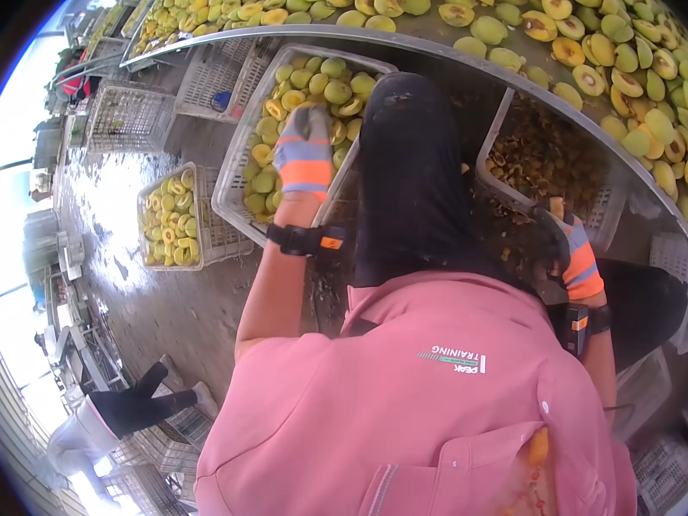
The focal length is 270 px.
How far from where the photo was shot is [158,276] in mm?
1458

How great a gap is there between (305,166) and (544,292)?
2.729ft

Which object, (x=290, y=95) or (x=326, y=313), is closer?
(x=290, y=95)

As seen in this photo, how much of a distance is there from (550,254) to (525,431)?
293 millimetres

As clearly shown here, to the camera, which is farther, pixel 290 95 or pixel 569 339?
pixel 290 95

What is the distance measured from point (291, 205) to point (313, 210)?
2.8cm

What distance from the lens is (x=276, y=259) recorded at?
0.33 meters

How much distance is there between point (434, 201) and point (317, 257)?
669 millimetres

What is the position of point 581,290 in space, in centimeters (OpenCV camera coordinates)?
(32.6, 4.0, 25.3)

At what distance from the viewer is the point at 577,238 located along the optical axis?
254 mm

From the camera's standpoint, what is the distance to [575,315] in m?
0.23

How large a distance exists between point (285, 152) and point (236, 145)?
490 millimetres

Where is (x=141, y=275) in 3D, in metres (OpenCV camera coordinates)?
(-1.576, 0.104, 1.604)

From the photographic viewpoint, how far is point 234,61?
87.5 centimetres

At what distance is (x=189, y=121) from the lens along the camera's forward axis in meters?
1.05

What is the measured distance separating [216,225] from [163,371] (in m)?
1.52

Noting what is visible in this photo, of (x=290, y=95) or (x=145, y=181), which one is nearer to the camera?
(x=290, y=95)

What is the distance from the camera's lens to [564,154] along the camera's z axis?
464 mm

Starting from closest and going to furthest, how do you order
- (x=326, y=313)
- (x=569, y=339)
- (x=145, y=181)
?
(x=569, y=339) < (x=326, y=313) < (x=145, y=181)

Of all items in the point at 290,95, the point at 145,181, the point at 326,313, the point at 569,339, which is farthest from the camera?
the point at 145,181

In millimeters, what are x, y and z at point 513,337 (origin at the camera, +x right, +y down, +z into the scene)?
(151, 69, 193)

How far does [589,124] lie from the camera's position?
21.4 centimetres

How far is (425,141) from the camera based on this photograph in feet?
0.99
